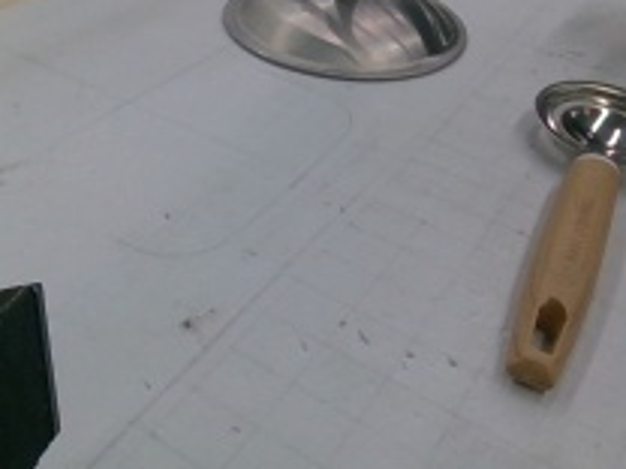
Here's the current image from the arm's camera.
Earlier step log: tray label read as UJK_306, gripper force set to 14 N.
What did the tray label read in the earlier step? The tray label read UJK_306.
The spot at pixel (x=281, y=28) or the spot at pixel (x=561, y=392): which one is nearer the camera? the spot at pixel (x=561, y=392)
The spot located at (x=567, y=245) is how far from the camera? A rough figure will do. 24 cm
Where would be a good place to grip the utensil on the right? Around its wooden handle
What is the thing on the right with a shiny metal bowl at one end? A scoop with a wooden handle
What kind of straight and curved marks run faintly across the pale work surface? Lines
